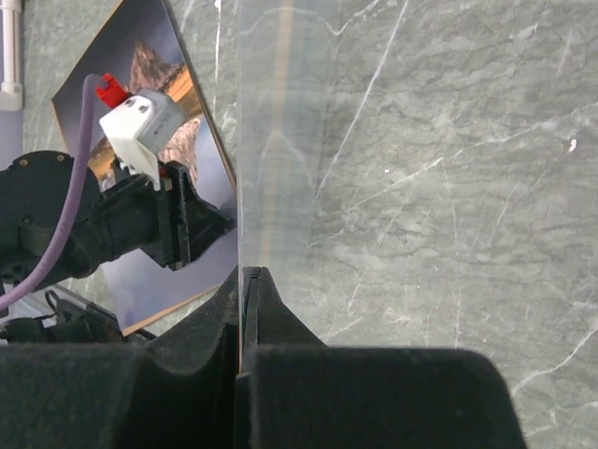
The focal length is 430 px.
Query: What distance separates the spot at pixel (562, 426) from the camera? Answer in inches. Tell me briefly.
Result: About 12.2in.
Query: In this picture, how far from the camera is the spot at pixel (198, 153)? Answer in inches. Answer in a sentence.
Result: It's about 19.1in away.
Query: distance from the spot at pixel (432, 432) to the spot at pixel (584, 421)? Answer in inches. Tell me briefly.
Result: Roughly 13.8in in a straight line.
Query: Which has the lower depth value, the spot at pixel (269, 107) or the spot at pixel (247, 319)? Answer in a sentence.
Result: The spot at pixel (247, 319) is closer to the camera.
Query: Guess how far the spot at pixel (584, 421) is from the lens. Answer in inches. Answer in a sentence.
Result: It's about 12.0in away.
